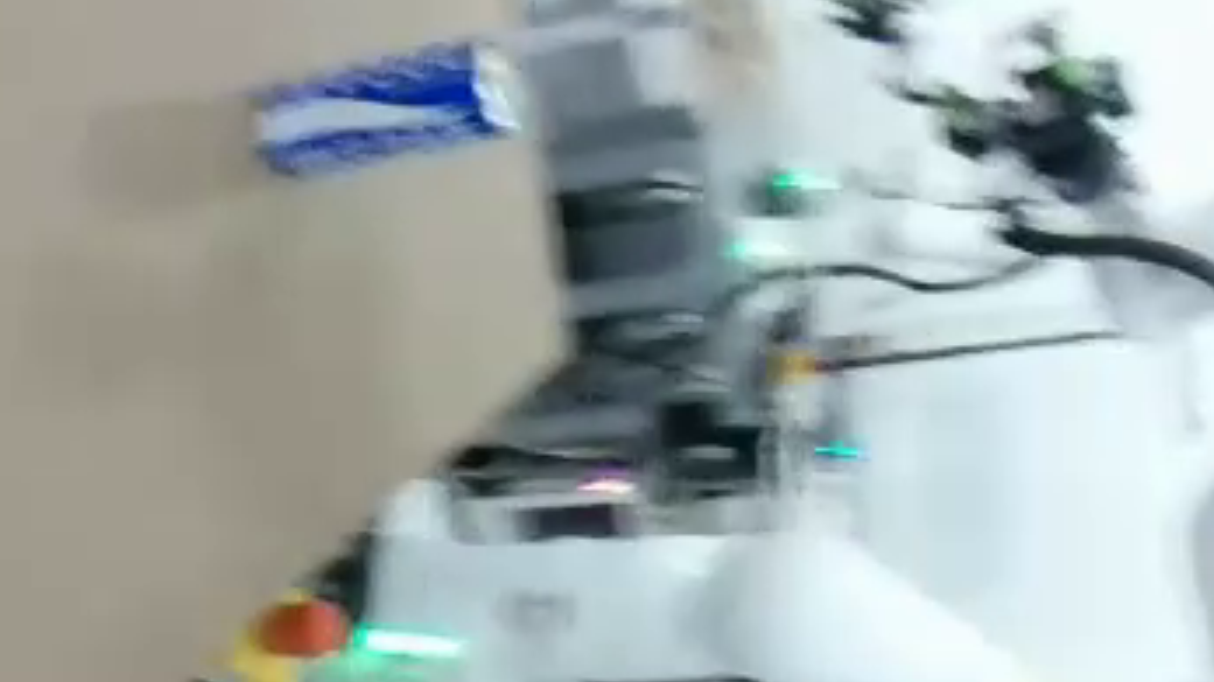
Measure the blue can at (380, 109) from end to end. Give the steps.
Actual span ≈ 14.1 cm
Opposite edges: (255, 135), (519, 81)
Span in pixels = √((519 − 255)² + (135 − 81)²) = 269 px
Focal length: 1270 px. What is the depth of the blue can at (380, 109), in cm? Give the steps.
Distance = focal length × actual span / span in pixels = 1270 × 14.1 / 269 = 66.6 cm
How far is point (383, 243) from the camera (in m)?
0.77
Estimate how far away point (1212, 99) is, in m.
3.28
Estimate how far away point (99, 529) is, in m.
0.53
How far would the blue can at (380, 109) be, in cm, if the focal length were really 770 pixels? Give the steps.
Distance = focal length × actual span / span in pixels = 770 × 14.1 / 269 = 40.4 cm
